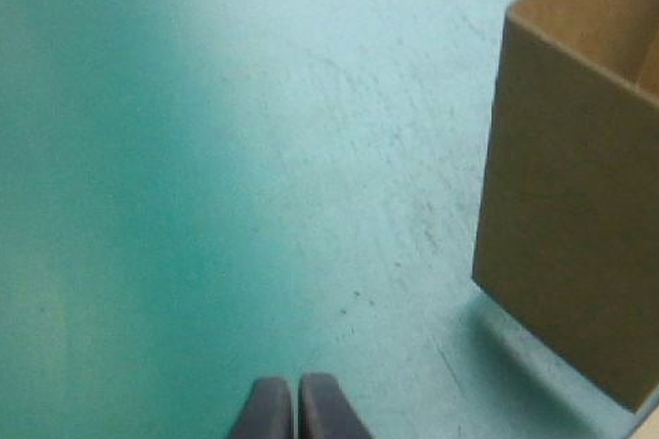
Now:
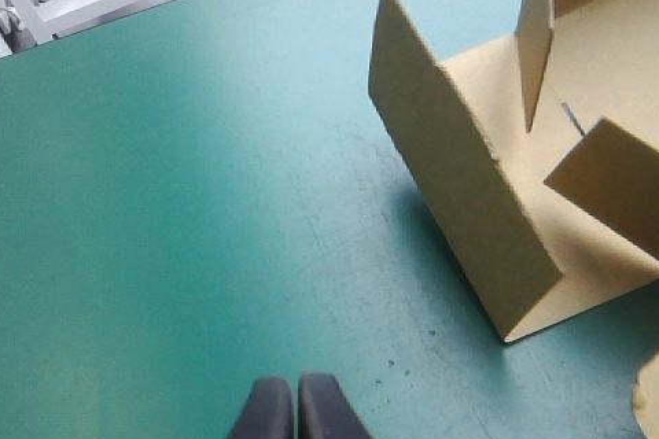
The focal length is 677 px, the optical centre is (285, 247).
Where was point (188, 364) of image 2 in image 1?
[156, 292]
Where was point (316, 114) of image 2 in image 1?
[286, 36]
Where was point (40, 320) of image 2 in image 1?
[2, 245]
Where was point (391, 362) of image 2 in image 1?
[357, 293]
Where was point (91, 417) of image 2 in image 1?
[58, 343]
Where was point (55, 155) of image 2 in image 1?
[10, 70]
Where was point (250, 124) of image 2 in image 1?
[217, 43]
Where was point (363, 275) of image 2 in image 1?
[331, 206]
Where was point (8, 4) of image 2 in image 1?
out of view
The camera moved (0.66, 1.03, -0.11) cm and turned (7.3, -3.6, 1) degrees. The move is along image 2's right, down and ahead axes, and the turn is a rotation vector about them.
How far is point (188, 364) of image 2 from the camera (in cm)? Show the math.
Same point in image 1: (156, 292)
Lens distortion: small
Corrected for the turn = (156, 292) rotated by (-7.3, 3.6, -1) degrees = (199, 381)
Shift in y = 381 − 364 = 17 px
Pixels from centre = 381 − 247 = 134 px
Depth = (focal length × move down − pixels from centre × move ahead) ÷ shift = (677 × 1.03 − 134 × (-0.11)) ÷ 17 = (697.31 − (-14.74)) ÷ 17 = 712.05 ÷ 17 = 41.9 cm
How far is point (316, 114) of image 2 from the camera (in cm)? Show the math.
Same point in image 1: (286, 36)
Lens distortion: small
Corrected for the turn = (286, 36) rotated by (-7.3, 3.6, -1) degrees = (325, 127)
Shift in y = 127 − 114 = 13 px
Pixels from centre = 127 − 247 = -120 px
Depth = (focal length × move down − pixels from centre × move ahead) ÷ shift = (677 × 1.03 − (-120) × (-0.11)) ÷ 13 = (697.31 − 13.2) ÷ 13 = 684.11 ÷ 13 = 52.6 cm
